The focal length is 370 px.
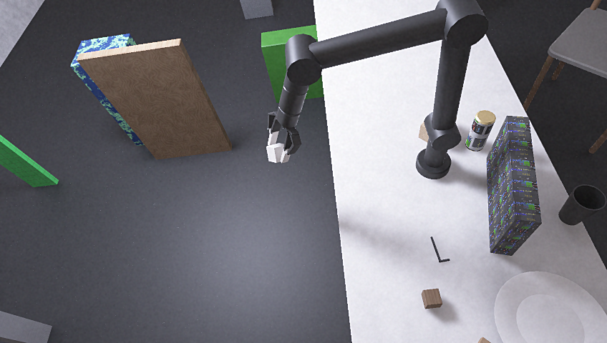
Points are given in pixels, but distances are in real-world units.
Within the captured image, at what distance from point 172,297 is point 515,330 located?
1.477 metres

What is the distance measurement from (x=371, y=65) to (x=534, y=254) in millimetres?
828

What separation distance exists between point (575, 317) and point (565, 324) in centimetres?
2.9

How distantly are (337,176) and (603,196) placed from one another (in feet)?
2.188

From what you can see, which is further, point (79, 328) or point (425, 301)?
point (79, 328)

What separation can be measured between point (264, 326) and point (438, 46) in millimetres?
1374

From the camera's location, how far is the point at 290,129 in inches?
35.90

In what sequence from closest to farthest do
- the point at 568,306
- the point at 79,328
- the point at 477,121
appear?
the point at 568,306 → the point at 477,121 → the point at 79,328

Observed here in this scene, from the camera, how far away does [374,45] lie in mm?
733

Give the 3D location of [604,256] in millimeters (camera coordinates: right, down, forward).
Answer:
(1319, 372, 1635)

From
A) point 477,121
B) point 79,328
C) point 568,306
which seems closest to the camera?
point 568,306

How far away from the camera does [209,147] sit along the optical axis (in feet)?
7.237

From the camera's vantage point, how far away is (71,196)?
7.275ft

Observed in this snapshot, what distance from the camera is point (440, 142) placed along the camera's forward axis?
3.147 ft

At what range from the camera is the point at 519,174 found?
857 mm

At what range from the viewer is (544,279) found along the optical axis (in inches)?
35.24

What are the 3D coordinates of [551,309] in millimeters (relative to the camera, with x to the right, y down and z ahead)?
(576, 322, 867)

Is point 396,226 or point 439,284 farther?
point 396,226

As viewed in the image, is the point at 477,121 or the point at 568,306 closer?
the point at 568,306

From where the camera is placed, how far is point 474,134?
1077 mm

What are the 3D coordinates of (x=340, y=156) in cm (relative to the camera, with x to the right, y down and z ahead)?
(11.8, -4.9, 119.0)

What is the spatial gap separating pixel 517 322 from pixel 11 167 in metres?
2.513

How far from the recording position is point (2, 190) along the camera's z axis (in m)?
2.315
